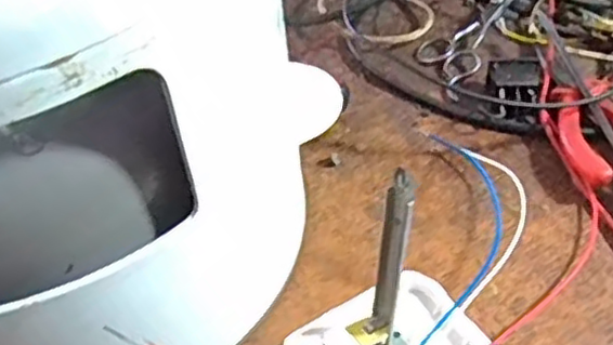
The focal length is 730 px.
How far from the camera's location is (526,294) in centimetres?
35.5

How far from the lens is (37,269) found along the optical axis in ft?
0.882

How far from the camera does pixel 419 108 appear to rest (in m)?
0.466

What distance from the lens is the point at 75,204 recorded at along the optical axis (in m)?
0.271

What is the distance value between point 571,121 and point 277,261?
193mm

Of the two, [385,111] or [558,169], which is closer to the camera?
[558,169]

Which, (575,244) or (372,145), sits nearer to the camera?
(575,244)

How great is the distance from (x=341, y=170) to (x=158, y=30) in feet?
0.689

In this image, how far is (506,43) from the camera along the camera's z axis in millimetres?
509

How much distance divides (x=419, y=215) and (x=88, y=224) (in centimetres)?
18.5

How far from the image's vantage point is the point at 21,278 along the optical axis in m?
0.266

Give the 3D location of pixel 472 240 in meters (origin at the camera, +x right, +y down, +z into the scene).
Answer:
(0.089, 0.037, 0.384)

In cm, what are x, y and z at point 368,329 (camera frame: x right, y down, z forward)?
(2.3, 5.7, 26.3)

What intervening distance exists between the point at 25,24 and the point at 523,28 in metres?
0.396

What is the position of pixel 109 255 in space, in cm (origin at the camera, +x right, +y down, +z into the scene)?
(-7.2, 3.2, 28.3)

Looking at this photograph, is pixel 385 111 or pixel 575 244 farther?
pixel 385 111

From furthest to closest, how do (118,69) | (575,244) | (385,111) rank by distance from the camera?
1. (385,111)
2. (575,244)
3. (118,69)

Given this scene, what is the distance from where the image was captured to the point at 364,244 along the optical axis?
1.277ft

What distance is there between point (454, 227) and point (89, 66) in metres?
0.229

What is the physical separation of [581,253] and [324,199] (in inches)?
5.65

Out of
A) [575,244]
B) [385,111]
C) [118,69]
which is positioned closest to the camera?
[118,69]

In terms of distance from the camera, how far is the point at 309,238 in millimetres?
396

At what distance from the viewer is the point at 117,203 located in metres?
0.277
